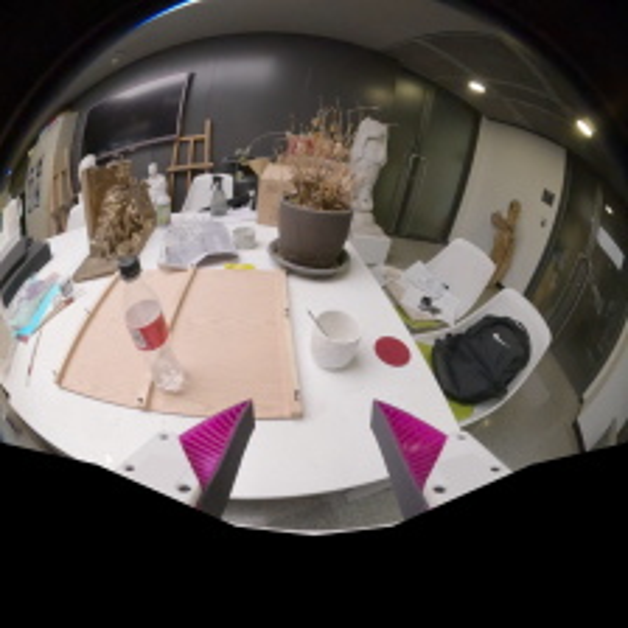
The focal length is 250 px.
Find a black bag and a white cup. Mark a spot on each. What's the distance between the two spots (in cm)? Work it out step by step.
Black bag: pixel (475, 365), depth ~ 78.4 cm
White cup: pixel (332, 349), depth ~ 42.5 cm
Gap in the image plane ~ 60.6 cm
Depth gap = 78.4 - 42.5 = 35.9 cm
Straight-line distance = sqrt(gap in the image plane**2 + depth gap**2) = sqrt(60.6**2 + 35.9**2) = 70.4 cm
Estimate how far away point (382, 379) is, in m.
0.470
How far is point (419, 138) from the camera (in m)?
2.465
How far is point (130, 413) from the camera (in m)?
0.307
